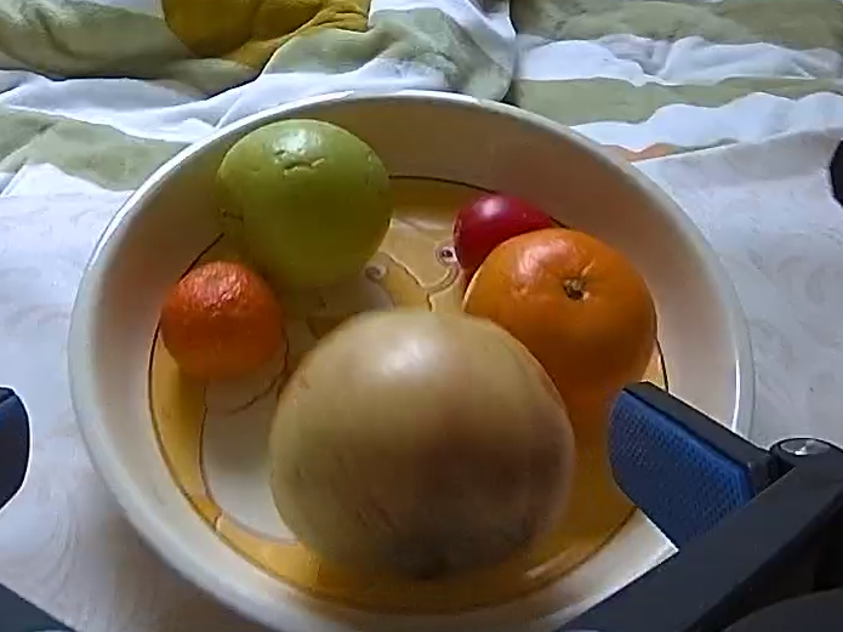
Panning which way, left or right, would be sensible if you want the small mandarin seen at (x=223, y=319) centred in the shot?
=> left
In which direction, left or right, would the small mandarin seen at (x=223, y=319) travel across the frame if it were taken away from the middle?
=> left
Printing this photo line by line beginning at the top, would the green apple start printing later than the small mandarin seen at (x=223, y=319)?
=> no
